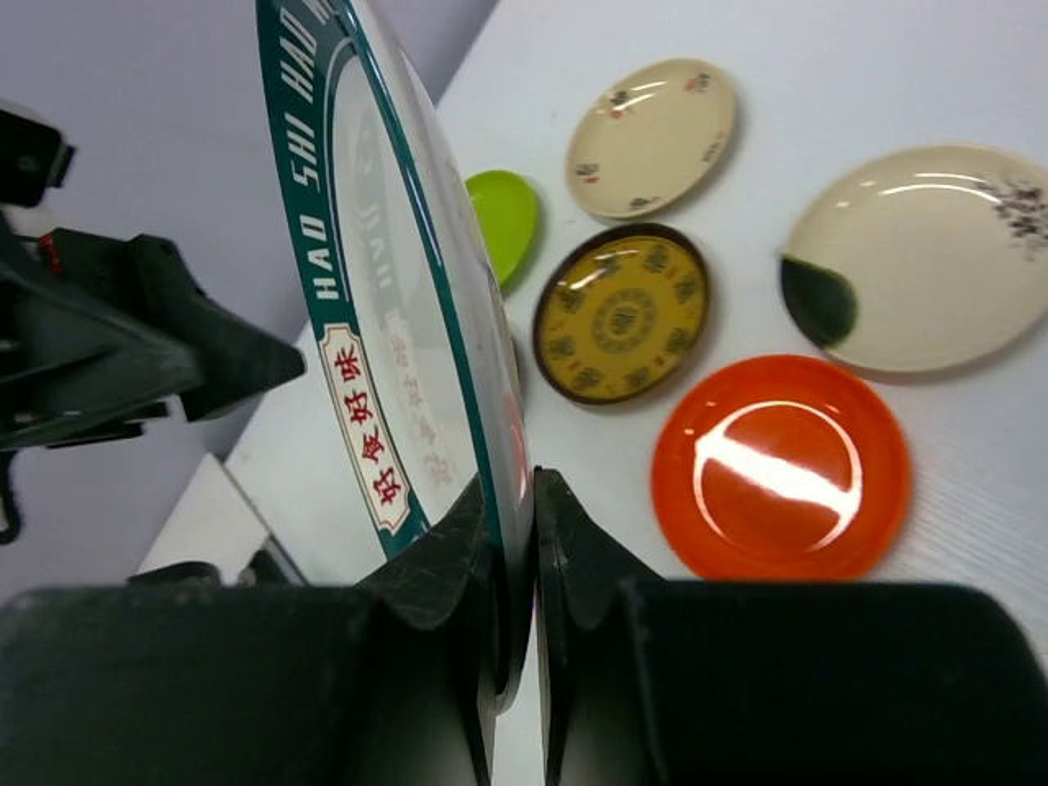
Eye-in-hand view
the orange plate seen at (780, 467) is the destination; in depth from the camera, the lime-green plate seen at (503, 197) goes closer
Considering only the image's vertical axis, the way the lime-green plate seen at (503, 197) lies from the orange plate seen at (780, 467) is up.
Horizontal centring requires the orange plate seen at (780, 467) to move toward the left.
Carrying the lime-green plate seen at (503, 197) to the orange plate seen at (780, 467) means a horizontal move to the right in the frame.
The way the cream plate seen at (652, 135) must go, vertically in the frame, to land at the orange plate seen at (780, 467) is down.
